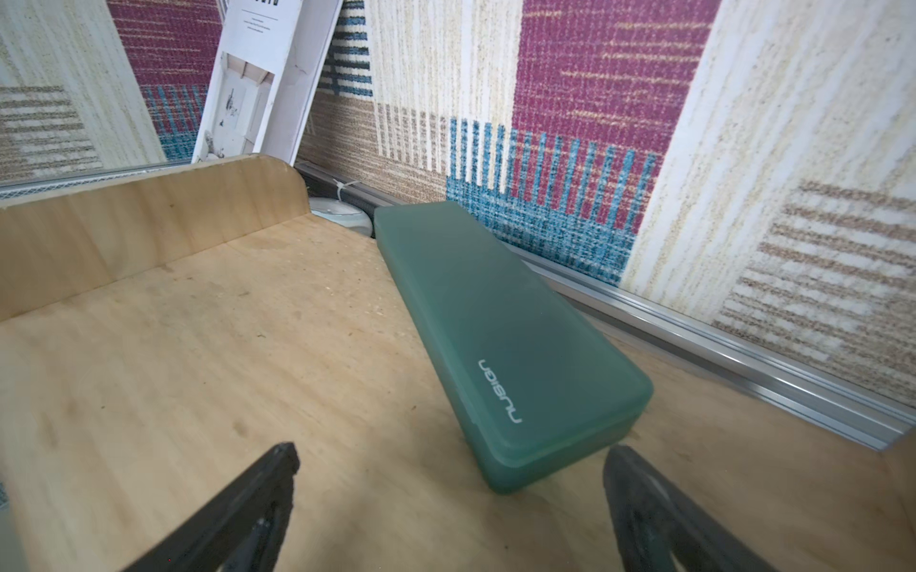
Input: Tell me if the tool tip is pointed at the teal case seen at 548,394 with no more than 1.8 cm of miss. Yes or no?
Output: No
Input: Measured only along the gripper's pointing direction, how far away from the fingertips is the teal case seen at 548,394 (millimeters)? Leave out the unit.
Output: 28
